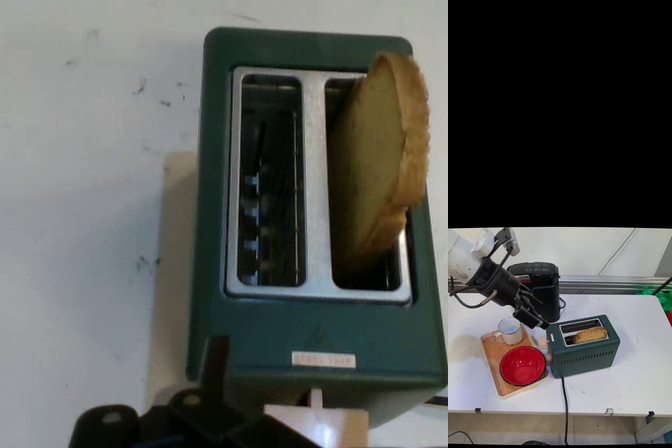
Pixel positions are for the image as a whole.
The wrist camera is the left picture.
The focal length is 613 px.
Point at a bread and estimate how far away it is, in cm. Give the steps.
Position in the image: (385, 153)
Edge pixels: (378, 54), (378, 261)
Size in the image = 261 - 54 = 207 px
Real size ≈ 10.9 cm
Depth = focal length × real size / size in the image = 613 × 10.9 / 207 = 32.3 cm
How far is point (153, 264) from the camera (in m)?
0.471
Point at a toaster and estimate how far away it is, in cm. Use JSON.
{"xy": [233, 203], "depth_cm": 31.4}
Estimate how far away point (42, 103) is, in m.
0.524
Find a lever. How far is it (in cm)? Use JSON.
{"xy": [320, 425], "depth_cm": 29.1}
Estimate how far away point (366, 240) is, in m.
0.319
